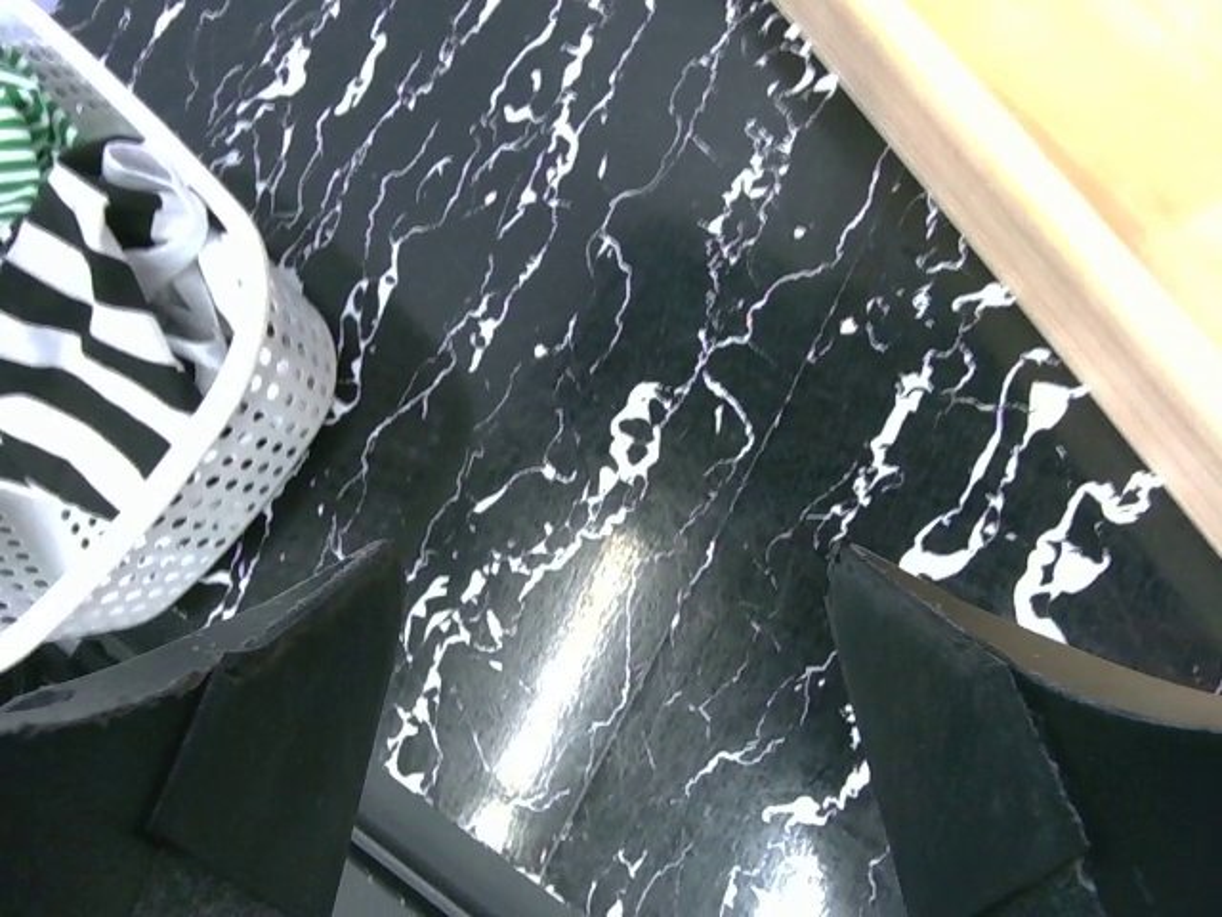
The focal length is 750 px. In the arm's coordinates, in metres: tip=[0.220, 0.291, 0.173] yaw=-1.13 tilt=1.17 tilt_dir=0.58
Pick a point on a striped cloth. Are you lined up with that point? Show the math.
Striped cloth: at (35, 128)
Spot straight below the gripper: (744, 620)
Offset right in the image ~ -0.337 m
Offset up in the image ~ 0.253 m
Image right, in the arm's axes = (cos(yaw), sin(yaw)) = (cos(-1.13), sin(-1.13)) = (0.427, -0.904)
Image up, in the arm's axes = (-sin(yaw), cos(yaw)) = (0.904, 0.427)
Move = offset right * image right + offset up * image up = -0.337 * (0.427, -0.904) + 0.253 * (0.904, 0.427) = (0.085, 0.413) m
New position = tip + move = (0.220, 0.291) + (0.085, 0.413) = (0.305, 0.704) m
Distance to move = sqrt(0.085**2 + 0.413**2) = 0.422 m
Lined up (within 0.02 m)? 0.422 >= 0.02, so no
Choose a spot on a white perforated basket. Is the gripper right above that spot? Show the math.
White perforated basket: at (83, 574)
Spot straight below the gripper: (744, 620)
Offset right in the image ~ -0.240 m
Offset up in the image ~ 0.018 m
Image right, in the arm's axes = (cos(yaw), sin(yaw)) = (cos(-1.13), sin(-1.13)) = (0.427, -0.904)
Image up, in the arm's axes = (-sin(yaw), cos(yaw)) = (0.904, 0.427)
Move = offset right * image right + offset up * image up = -0.240 * (0.427, -0.904) + 0.018 * (0.904, 0.427) = (-0.086, 0.225) m
New position = tip + move = (0.220, 0.291) + (-0.086, 0.225) = (0.134, 0.516) m
Distance to move = sqrt((-0.086)**2 + 0.225**2) = 0.241 m
Lined up (within 0.02 m)? 0.241 >= 0.02, so no
